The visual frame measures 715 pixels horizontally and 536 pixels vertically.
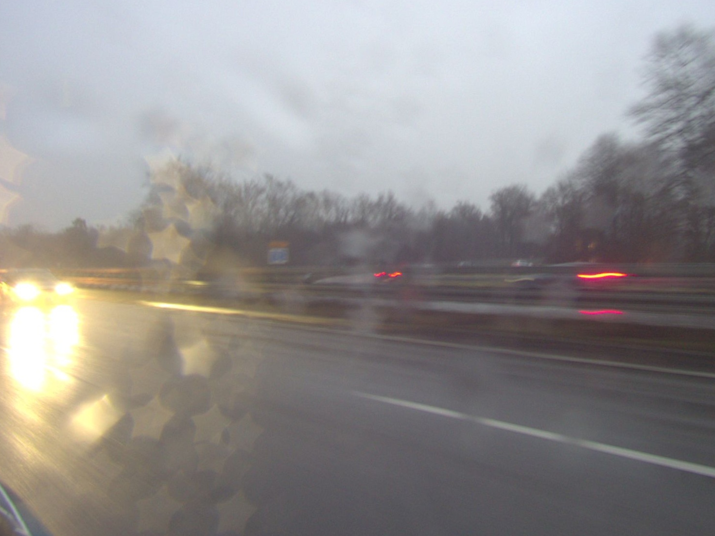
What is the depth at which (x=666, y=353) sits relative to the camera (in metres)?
7.23

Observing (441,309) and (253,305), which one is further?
(253,305)

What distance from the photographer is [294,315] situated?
13716mm

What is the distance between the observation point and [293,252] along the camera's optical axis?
41.9 m

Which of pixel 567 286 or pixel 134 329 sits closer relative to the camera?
pixel 567 286

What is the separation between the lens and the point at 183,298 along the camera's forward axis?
19.7 meters

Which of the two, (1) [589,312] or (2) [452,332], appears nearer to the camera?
(1) [589,312]

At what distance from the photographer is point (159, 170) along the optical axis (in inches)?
2978

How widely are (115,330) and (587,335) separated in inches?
420

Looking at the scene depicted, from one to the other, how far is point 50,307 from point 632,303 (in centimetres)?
2081

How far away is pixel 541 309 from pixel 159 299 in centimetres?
1578

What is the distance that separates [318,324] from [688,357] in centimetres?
829

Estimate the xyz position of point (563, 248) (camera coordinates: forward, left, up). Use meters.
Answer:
(9.43, -4.13, 0.38)

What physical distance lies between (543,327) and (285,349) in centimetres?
3379

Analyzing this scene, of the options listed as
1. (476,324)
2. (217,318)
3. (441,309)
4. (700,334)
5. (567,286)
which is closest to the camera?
(700,334)

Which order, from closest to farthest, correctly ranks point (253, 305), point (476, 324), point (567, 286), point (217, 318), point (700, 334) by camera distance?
1. point (700, 334)
2. point (567, 286)
3. point (476, 324)
4. point (217, 318)
5. point (253, 305)

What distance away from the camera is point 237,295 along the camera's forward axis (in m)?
18.8

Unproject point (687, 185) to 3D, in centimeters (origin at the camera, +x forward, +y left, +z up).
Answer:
(3769, -2696, 655)

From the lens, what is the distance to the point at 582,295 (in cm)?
892

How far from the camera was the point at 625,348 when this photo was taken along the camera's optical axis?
771 cm

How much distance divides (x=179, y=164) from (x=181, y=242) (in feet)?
38.6

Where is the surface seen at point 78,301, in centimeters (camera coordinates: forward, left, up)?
(2359, 1290, -150)

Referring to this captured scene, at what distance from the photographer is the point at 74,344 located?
1012 centimetres
